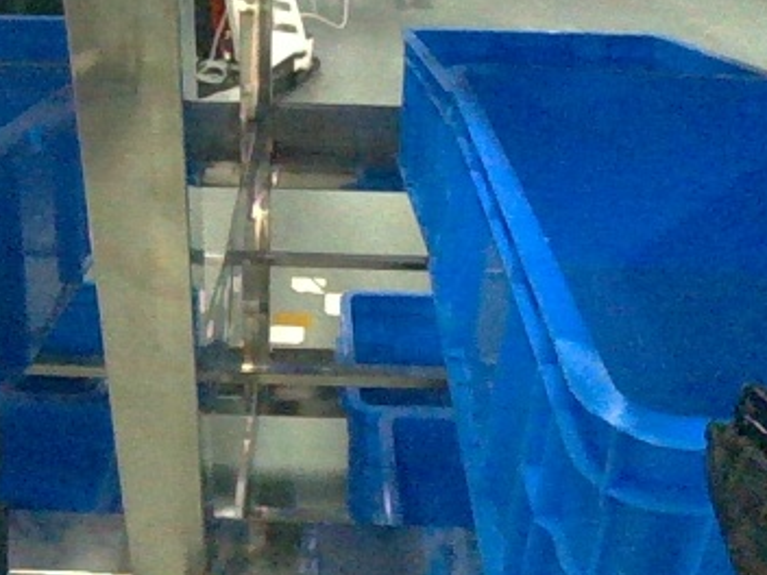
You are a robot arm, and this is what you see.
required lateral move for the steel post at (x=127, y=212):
left
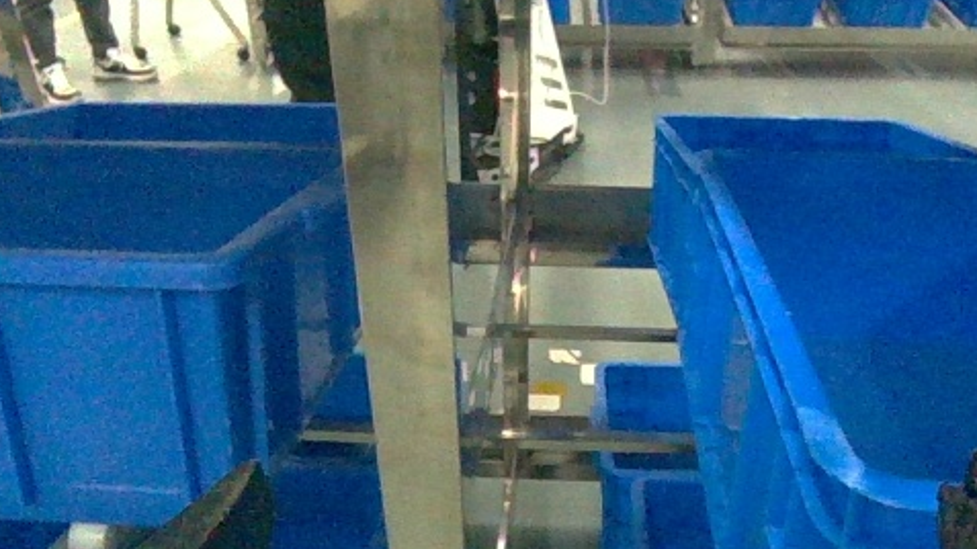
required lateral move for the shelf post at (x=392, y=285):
left
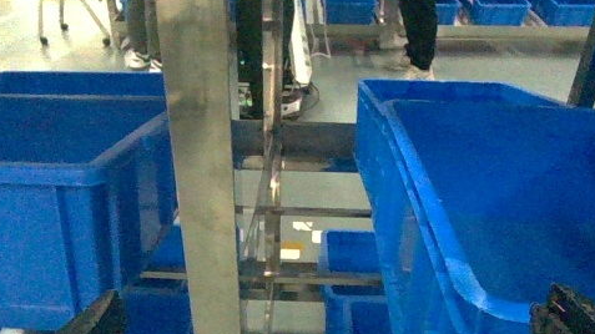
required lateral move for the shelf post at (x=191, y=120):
left
